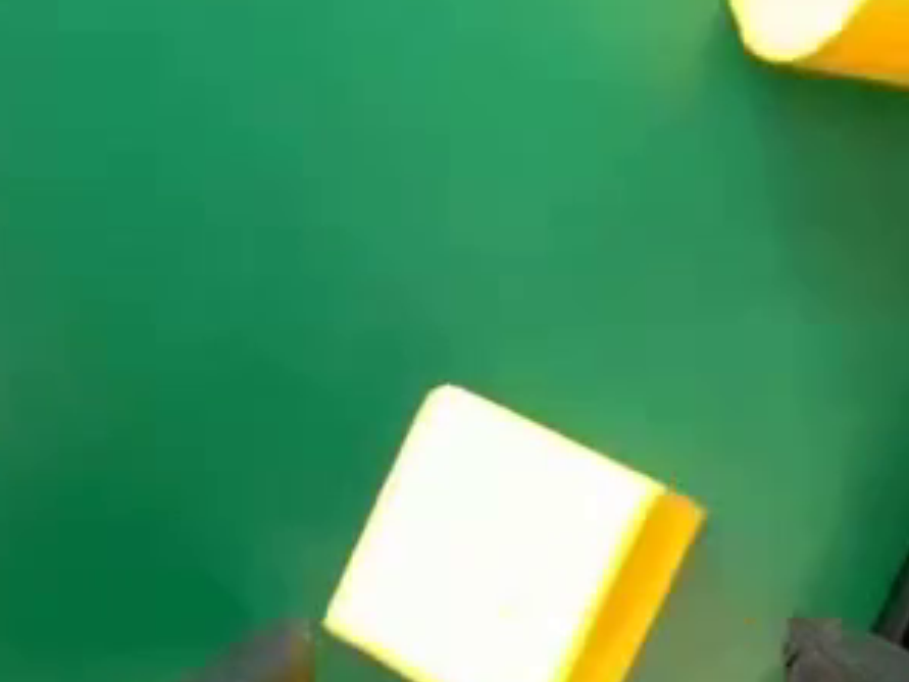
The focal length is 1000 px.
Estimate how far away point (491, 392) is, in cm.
12.0
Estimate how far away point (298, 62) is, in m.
0.107
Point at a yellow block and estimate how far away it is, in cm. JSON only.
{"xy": [512, 564], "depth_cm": 11.1}
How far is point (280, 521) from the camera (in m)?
0.116
